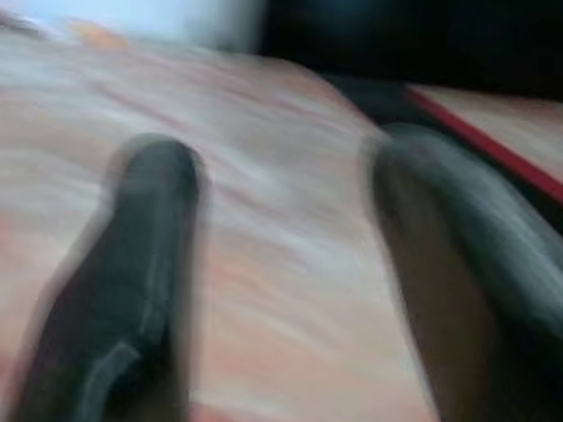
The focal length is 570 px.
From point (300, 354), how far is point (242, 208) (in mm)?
157

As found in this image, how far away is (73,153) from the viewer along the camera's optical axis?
1.412 ft

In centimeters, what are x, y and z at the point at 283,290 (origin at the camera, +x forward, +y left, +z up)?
(29.5, 0.0, -4.1)

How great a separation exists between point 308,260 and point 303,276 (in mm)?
21

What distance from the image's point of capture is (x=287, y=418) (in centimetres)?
21.1

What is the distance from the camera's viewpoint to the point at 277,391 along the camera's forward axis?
22.4cm

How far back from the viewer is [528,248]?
0.225 ft

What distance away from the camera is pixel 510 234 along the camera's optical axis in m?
0.070

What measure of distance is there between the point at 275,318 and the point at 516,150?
22.99 inches

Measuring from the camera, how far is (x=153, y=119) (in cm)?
57.0

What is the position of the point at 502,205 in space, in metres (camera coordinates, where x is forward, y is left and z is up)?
(0.075, -0.028, 0.001)

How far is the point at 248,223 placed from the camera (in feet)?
1.197

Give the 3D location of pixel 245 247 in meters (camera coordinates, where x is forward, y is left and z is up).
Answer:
(0.332, 0.022, -0.021)

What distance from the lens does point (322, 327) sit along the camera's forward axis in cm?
27.0

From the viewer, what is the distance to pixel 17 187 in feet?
1.157
